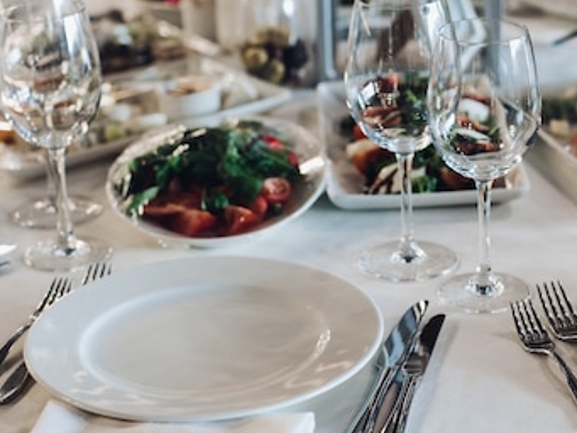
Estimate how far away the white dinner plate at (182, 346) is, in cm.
120.9
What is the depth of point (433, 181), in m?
1.535
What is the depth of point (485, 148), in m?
1.233
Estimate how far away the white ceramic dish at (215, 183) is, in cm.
158.9
